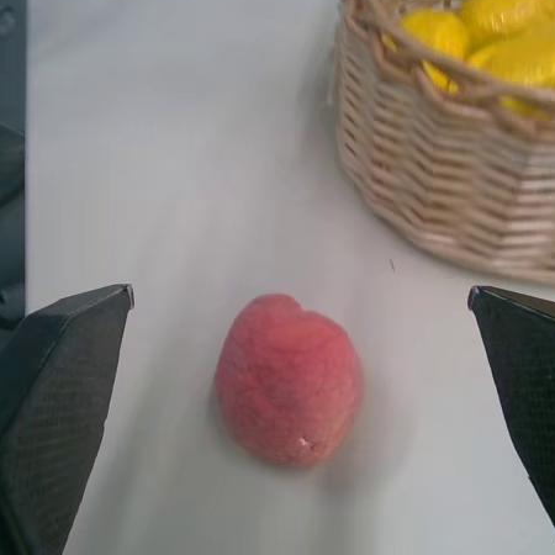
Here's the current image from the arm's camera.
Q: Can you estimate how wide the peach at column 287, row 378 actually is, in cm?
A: 5.2 centimetres
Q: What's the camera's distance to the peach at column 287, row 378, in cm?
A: 16.5 centimetres
